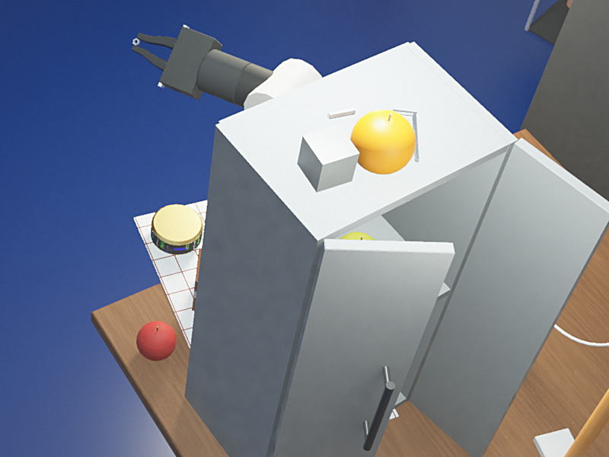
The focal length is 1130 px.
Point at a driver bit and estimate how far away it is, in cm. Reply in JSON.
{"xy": [341, 113], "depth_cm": 127.2}
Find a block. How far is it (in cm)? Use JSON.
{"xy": [327, 158], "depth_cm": 117.2}
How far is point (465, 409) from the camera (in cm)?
163.2
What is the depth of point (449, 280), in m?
1.498
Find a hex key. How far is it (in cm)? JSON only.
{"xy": [415, 127], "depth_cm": 127.7}
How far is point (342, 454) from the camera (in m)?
1.501
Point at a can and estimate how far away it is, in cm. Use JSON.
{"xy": [176, 229], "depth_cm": 183.6}
